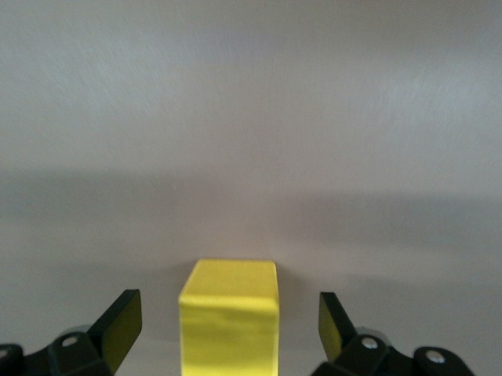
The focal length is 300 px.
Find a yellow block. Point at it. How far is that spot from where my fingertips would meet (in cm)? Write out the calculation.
Where the fingertips would meet: pixel (232, 299), depth: about 16.4 cm
Yellow block: pixel (229, 298), depth: about 15.3 cm
Ahead = object depth - fingertip depth = 15.3 - 16.4 = -1.1 cm
Right of the fingertips: about -0.1 cm
Down from the fingertips: about -0.5 cm
Straight-line distance = sqrt(ahead^2 + right^2 + down^2) = sqrt((-1.1)^2 + (-0.1)^2 + (-0.5)^2) = 1.2 cm
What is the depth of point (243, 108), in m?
0.179
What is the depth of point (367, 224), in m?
0.189
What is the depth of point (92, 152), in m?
0.186
